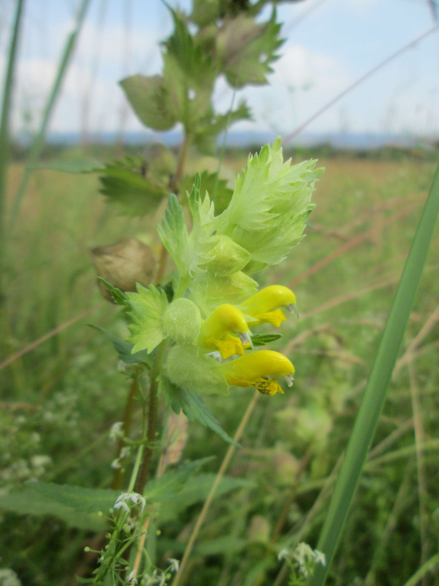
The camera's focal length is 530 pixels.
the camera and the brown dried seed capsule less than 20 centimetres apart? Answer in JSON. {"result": true}
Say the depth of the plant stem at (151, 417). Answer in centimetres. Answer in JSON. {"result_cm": 9}
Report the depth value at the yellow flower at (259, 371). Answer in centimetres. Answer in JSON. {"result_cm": 9}
